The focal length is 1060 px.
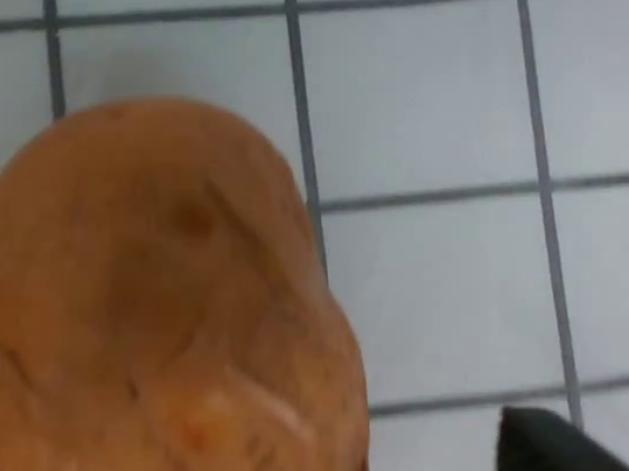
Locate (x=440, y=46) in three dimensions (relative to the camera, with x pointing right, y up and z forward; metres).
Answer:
(0.027, 0.041, 0.232)

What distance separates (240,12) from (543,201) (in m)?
0.078

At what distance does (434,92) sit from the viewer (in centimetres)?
23.2

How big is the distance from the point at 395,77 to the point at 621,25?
0.054 m

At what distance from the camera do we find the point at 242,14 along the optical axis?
0.726 feet

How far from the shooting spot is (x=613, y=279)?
240 millimetres

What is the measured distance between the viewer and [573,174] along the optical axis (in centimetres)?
24.0

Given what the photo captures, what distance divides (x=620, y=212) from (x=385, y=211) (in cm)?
5.3

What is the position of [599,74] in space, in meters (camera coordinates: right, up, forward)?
(0.062, 0.036, 0.242)

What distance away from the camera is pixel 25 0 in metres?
0.210

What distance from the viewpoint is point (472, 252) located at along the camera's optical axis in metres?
0.232

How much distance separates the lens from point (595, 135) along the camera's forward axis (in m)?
0.241

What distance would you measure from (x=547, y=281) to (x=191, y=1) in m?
0.097

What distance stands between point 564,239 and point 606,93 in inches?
1.34

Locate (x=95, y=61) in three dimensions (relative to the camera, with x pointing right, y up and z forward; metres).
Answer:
(-0.045, 0.036, 0.213)

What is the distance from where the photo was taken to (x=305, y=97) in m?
0.225

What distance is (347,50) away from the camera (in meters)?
0.227
